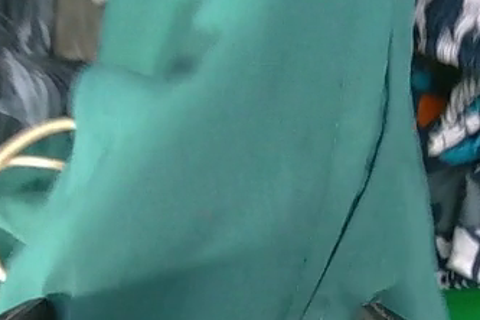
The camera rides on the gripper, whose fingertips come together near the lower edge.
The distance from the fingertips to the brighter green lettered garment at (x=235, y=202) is 3cm.
